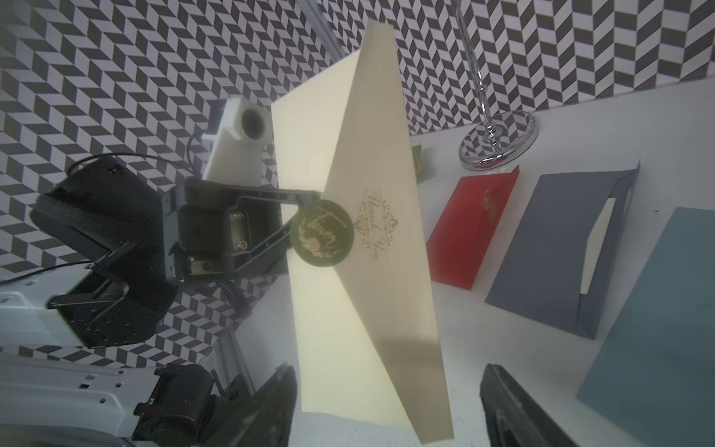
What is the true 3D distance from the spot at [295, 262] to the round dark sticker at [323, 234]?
0.068 meters
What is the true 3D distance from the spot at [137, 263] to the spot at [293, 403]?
0.239 meters
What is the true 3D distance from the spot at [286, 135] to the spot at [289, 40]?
0.625 meters
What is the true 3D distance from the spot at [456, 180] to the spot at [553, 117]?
0.192 meters
